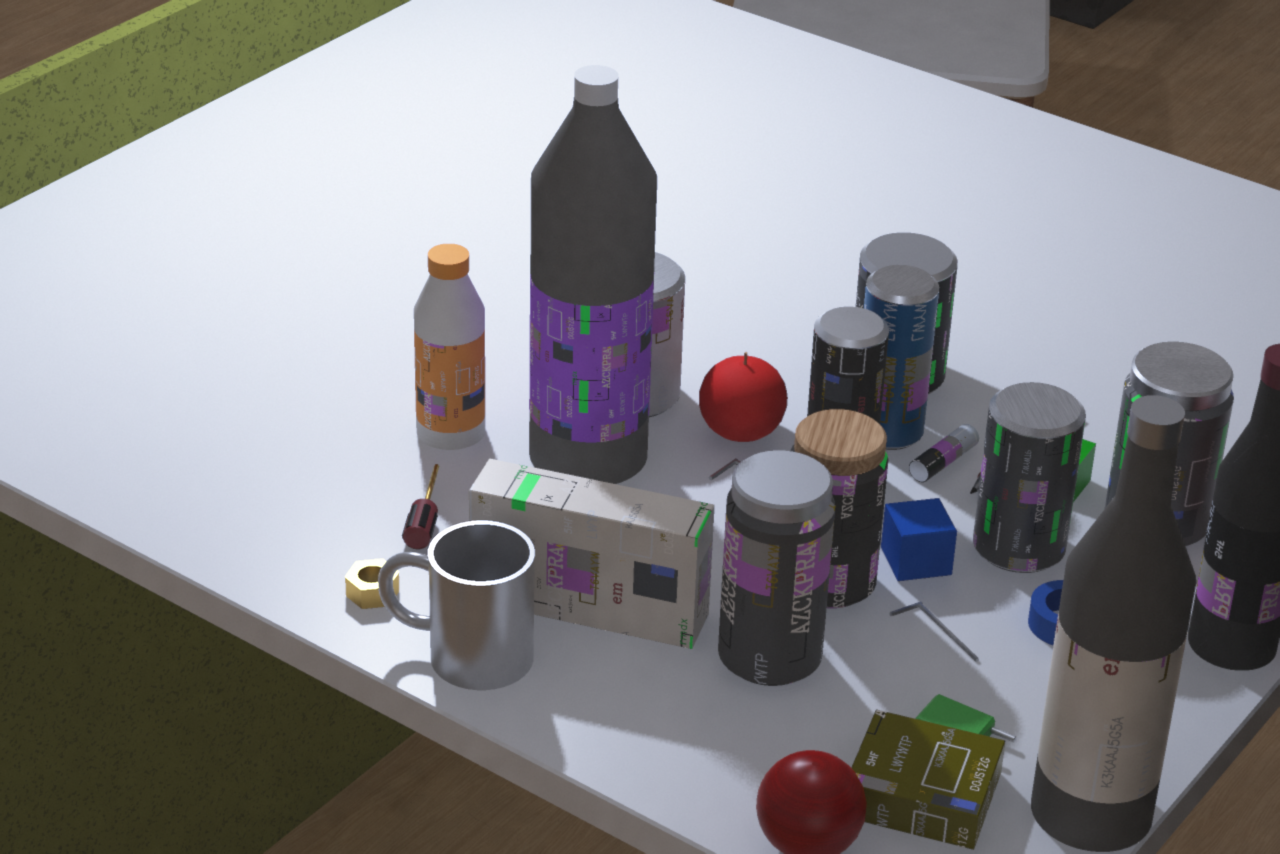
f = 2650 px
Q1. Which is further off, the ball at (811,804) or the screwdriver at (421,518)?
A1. The screwdriver.

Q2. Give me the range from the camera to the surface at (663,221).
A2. 2.26 m.

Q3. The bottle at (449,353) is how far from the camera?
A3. 1.92 m.

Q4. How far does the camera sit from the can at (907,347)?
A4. 1.93 m.

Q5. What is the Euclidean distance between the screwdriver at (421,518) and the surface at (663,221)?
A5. 0.49 m.

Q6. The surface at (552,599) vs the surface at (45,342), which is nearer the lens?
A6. The surface at (552,599).

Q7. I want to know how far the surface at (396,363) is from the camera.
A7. 2.06 m.

